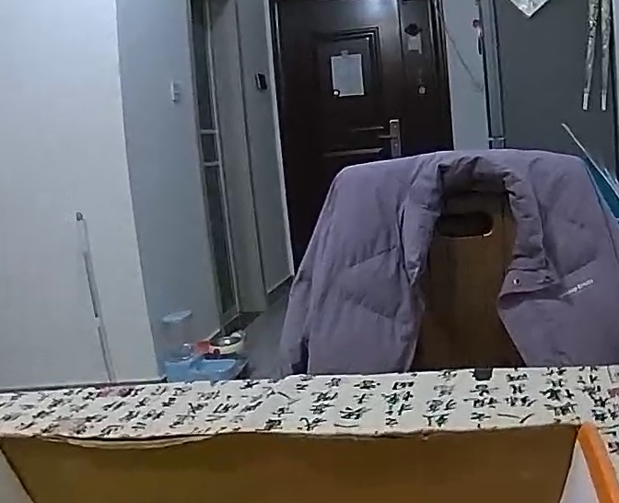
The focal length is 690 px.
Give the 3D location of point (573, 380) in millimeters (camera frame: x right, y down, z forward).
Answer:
(215, 101, 524)

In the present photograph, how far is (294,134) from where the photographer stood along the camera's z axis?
15.709ft

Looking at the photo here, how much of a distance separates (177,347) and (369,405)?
2.591 meters

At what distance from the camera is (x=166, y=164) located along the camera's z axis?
3.110 meters

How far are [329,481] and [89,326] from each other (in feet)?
8.888

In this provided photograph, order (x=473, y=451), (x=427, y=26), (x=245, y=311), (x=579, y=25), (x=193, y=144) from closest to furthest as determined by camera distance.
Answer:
(x=473, y=451) < (x=579, y=25) < (x=193, y=144) < (x=245, y=311) < (x=427, y=26)

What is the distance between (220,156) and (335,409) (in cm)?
347.9

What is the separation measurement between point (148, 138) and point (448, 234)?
2.103 m

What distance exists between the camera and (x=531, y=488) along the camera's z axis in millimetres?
289

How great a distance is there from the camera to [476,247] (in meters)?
1.096

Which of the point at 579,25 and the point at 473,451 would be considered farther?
the point at 579,25

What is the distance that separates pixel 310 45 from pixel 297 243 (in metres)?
1.416

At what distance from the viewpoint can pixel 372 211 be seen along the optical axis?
44.92 inches

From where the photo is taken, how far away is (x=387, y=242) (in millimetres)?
1115

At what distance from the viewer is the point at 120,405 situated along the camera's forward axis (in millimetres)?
599

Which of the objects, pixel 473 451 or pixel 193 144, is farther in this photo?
pixel 193 144

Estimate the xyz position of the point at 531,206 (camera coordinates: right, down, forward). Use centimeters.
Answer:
(33.6, -7.7, 102.2)

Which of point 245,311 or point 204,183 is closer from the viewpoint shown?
point 204,183

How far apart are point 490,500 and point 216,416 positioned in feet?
0.963

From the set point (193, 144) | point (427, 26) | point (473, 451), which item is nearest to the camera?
point (473, 451)

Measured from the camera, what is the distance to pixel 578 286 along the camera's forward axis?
3.369 feet

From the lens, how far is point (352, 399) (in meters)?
0.543

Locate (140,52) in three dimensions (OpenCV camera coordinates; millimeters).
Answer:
(-740, -895, 2867)
